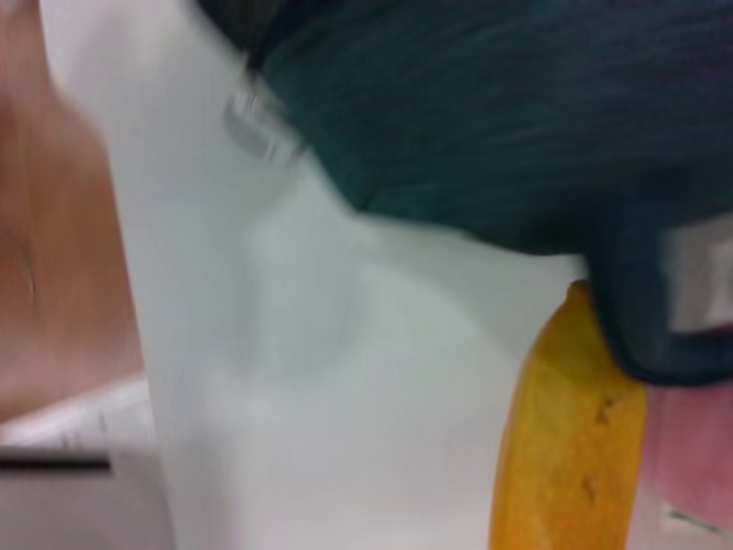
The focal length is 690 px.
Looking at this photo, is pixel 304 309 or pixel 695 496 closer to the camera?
pixel 695 496

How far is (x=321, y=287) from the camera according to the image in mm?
291

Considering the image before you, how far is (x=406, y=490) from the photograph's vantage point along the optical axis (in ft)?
0.876

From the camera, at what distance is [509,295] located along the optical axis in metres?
0.274

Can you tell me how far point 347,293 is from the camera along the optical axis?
0.943 feet

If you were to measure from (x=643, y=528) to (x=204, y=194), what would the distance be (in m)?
0.222

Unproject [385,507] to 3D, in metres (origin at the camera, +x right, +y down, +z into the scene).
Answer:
(0.004, 0.088, 0.268)

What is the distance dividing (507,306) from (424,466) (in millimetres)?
70

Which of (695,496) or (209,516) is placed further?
(209,516)

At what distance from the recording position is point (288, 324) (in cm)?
29.1

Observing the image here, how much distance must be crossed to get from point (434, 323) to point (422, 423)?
3.9cm

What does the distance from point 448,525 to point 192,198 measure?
176mm

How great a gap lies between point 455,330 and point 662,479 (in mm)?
89

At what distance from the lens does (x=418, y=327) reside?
10.94 inches

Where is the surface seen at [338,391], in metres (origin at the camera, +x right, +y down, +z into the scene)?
(-0.014, 0.046, 0.280)

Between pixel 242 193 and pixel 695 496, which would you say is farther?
pixel 242 193

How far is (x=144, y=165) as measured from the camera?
32.3cm

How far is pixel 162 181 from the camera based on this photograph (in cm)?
31.9

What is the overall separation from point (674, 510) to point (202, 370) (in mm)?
190

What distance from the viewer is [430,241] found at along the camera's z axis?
0.284 metres

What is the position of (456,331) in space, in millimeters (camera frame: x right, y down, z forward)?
(33, 22, 275)
